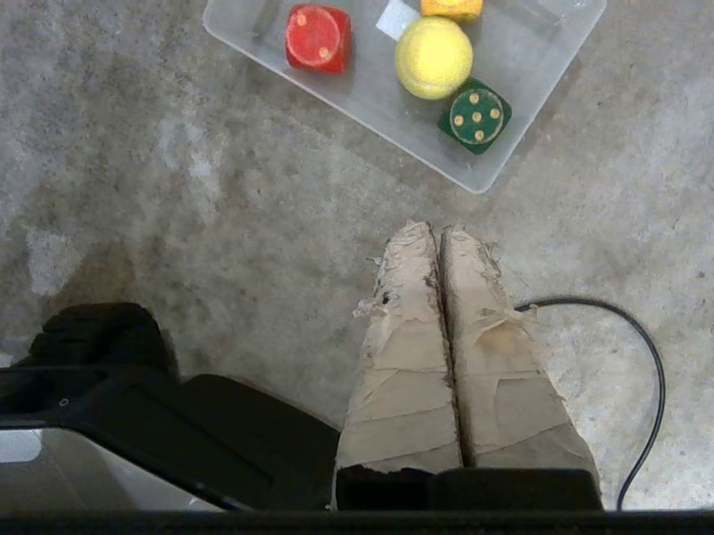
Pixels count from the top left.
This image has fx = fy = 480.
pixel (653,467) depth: 524 mm.
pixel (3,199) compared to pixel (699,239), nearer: Pixel (699,239).
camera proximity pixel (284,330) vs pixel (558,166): Pixel (558,166).
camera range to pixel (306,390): 550 mm.
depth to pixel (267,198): 494 mm.
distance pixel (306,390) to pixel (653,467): 411 mm.
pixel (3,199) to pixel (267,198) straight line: 283 mm.
